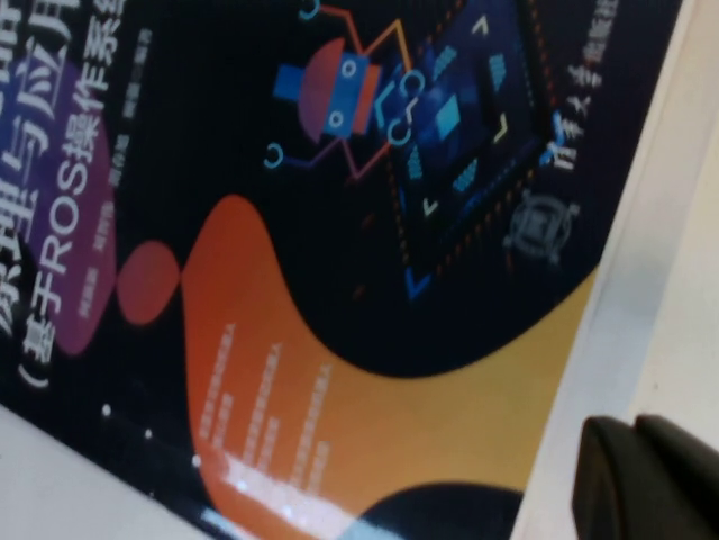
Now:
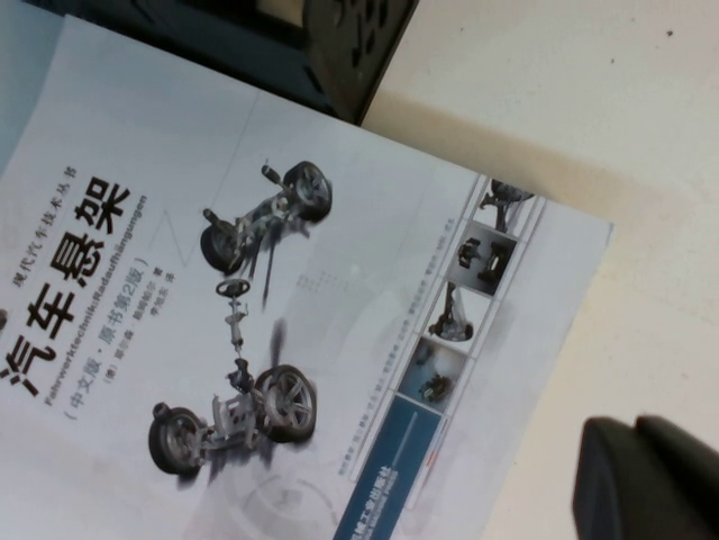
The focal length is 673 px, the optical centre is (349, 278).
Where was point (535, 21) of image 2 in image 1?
out of view
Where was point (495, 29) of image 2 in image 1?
out of view
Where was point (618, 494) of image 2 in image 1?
on the gripper
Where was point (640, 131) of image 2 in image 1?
out of view
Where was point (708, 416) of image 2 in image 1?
out of view
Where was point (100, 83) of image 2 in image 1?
out of view
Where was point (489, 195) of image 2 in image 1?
out of view
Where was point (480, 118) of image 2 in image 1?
out of view
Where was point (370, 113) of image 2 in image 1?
out of view
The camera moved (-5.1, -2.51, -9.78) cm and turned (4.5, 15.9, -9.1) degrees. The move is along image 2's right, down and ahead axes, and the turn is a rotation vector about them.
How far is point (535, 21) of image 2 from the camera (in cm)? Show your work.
Same point in image 1: out of view, so can't triangulate
Depth: about 31.9 cm
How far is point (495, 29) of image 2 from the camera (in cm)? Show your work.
Same point in image 1: out of view, so can't triangulate
Depth: about 32.2 cm
